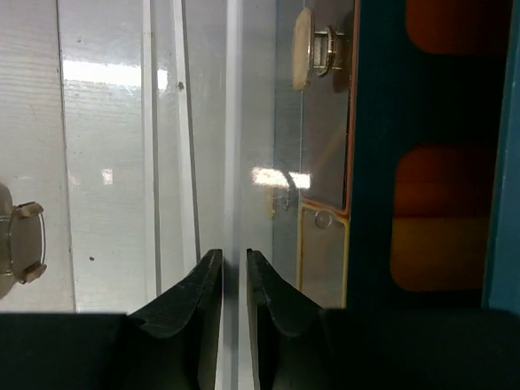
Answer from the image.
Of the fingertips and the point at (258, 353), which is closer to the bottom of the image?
the point at (258, 353)
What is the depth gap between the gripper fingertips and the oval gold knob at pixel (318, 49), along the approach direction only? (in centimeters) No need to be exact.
9 cm
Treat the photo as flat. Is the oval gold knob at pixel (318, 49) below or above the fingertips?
above
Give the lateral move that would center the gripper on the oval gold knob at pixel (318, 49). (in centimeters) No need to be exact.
4 cm to the right
